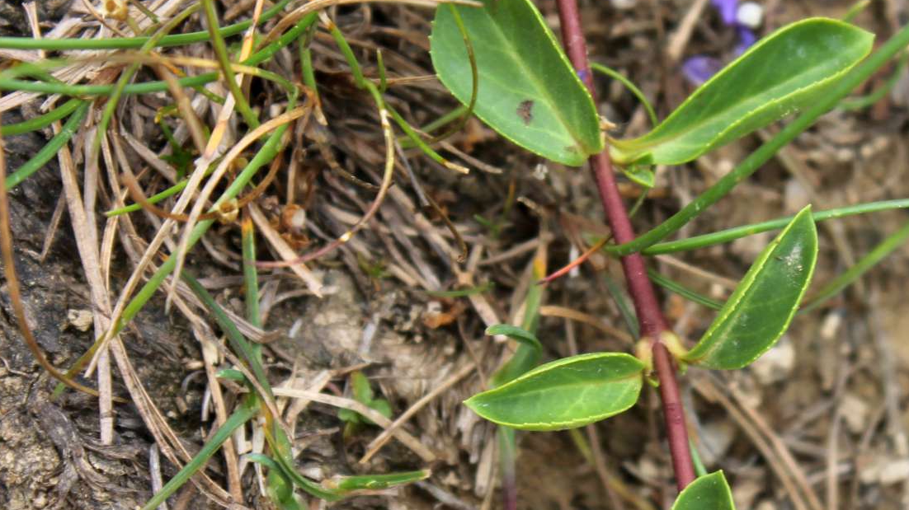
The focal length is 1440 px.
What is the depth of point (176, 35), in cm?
15.1
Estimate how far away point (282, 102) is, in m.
0.159
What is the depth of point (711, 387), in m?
0.179
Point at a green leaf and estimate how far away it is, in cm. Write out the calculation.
Location: (750, 90)
Edges: (620, 162), (867, 33)
Apparent size = sqrt((867 - 620)^2 + (162 - 33)^2) = 279 px
Actual size: about 2.9 cm
Distance = focal length * actual size / apparent size = 1440 * 2.9 / 279 = 15.0 cm
